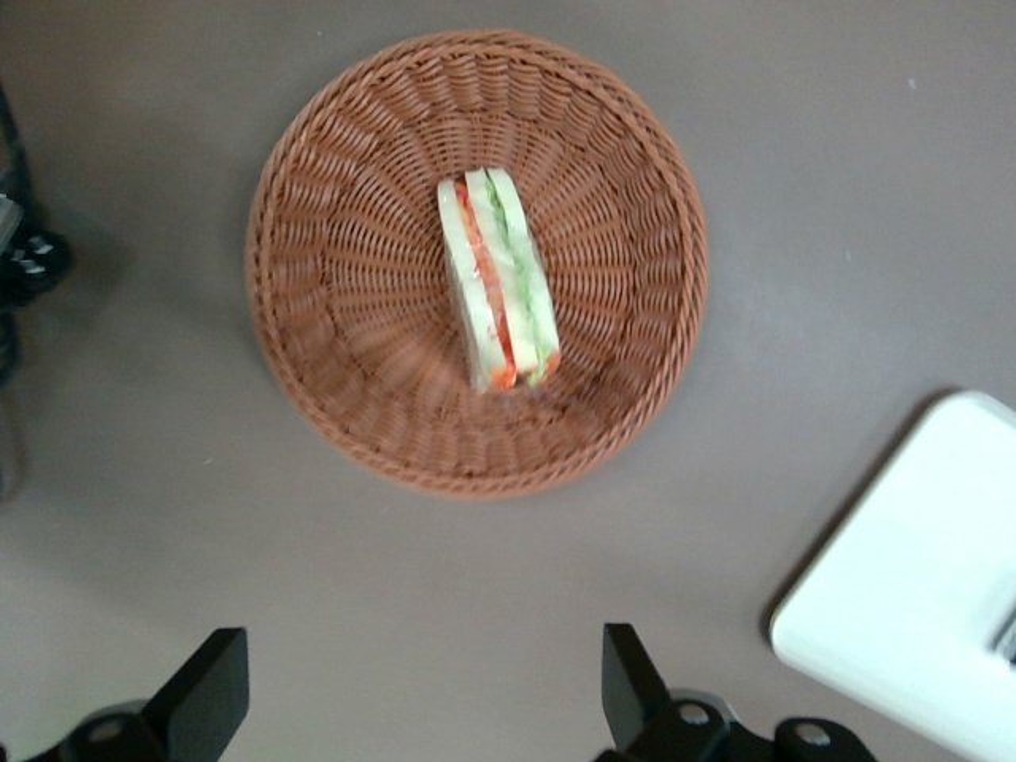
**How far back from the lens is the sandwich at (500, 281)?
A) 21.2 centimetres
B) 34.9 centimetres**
B

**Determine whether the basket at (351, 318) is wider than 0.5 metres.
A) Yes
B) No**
B

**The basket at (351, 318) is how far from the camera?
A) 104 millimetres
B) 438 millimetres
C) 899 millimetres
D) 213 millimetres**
B

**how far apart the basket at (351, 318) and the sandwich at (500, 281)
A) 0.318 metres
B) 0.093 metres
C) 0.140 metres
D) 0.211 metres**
C

